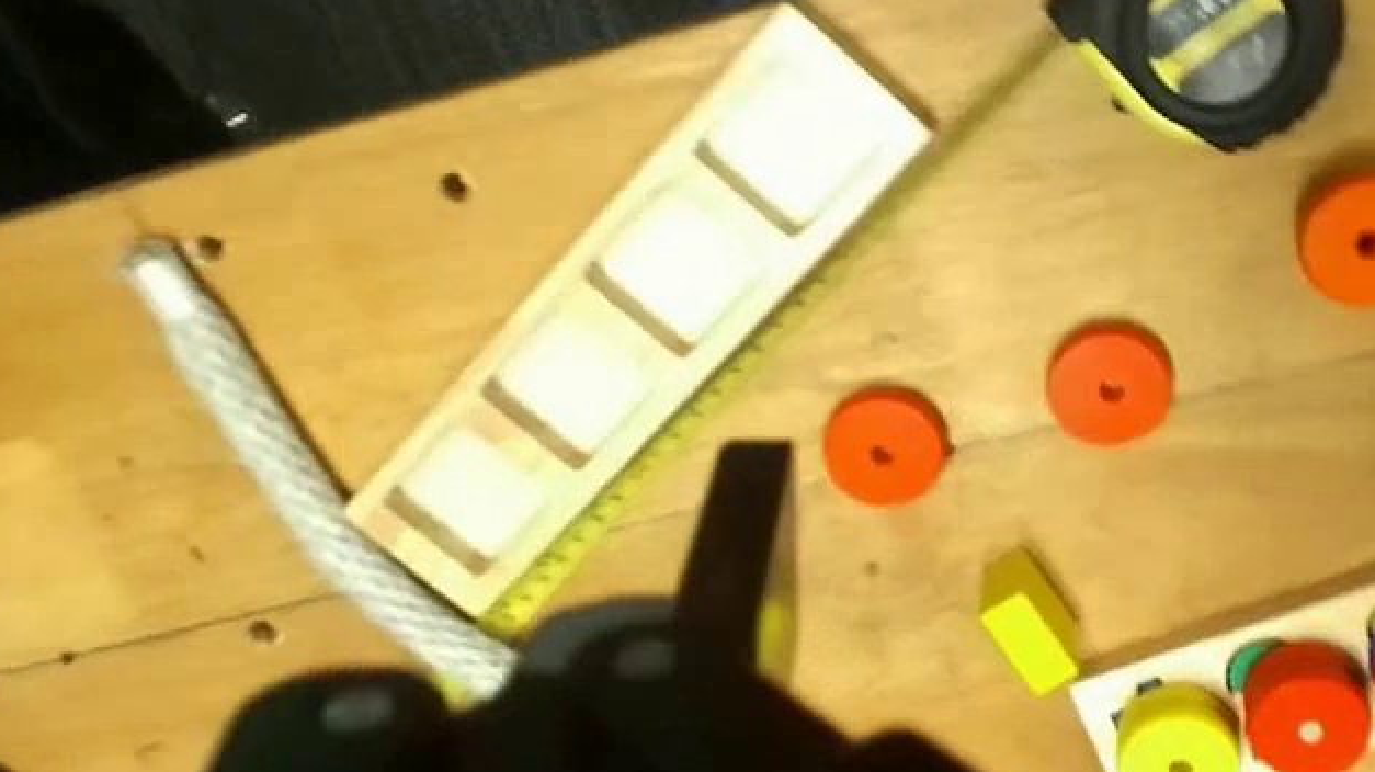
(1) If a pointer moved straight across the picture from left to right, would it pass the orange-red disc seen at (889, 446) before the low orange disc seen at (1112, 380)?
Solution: yes
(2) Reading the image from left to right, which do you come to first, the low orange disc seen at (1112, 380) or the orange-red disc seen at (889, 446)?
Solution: the orange-red disc
